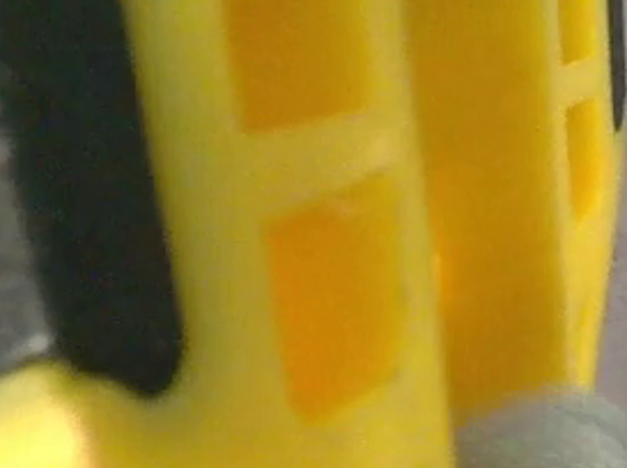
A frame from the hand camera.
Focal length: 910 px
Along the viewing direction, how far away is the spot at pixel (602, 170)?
0.080 m
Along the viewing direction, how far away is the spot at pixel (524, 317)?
0.071 m
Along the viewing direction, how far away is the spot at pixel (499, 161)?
0.069 m
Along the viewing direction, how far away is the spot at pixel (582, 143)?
0.076 m
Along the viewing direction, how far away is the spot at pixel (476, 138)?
0.070 m
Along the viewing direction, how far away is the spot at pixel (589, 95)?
0.076 m
